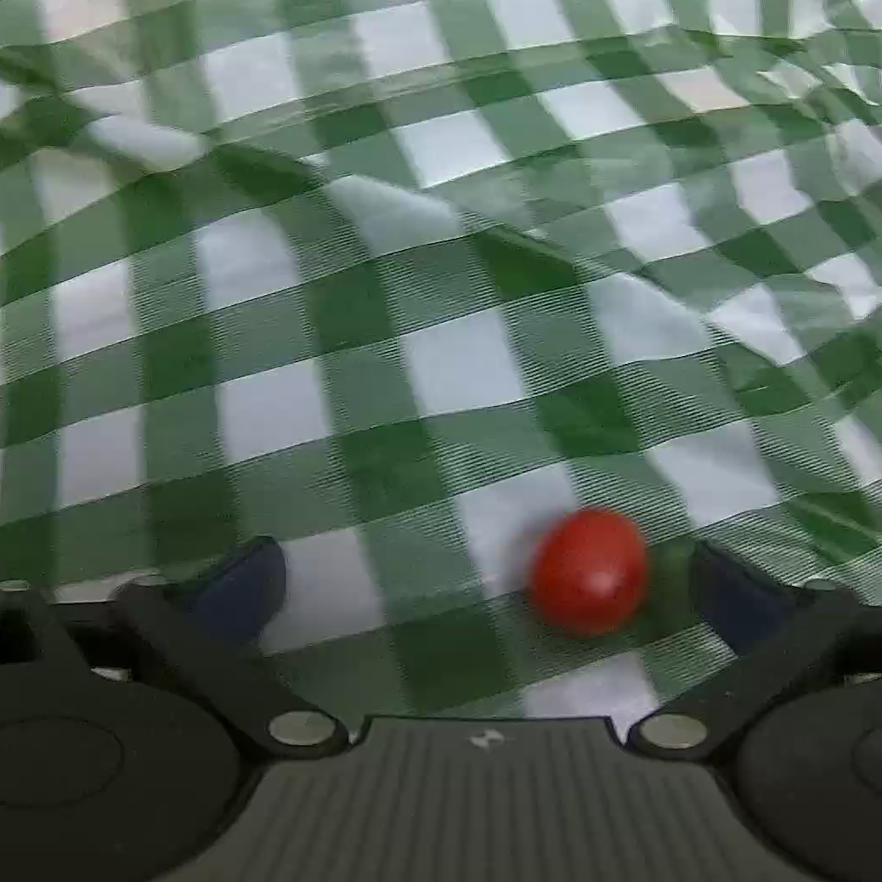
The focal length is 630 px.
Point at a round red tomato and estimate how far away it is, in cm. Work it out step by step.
Position in the image: (586, 589)
Edge pixels: (575, 633), (606, 509)
Span in the image = sqrt((606 - 575)**2 + (633 - 509)**2) = 128 px
Actual span ~ 3.2 cm
Depth = focal length * actual span / span in the image = 630 * 3.2 / 128 = 15.8 cm
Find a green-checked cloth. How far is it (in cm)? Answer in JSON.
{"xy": [383, 201], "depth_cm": 18.4}
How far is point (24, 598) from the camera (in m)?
0.075
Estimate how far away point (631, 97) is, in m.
0.241
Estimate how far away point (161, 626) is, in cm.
7.7
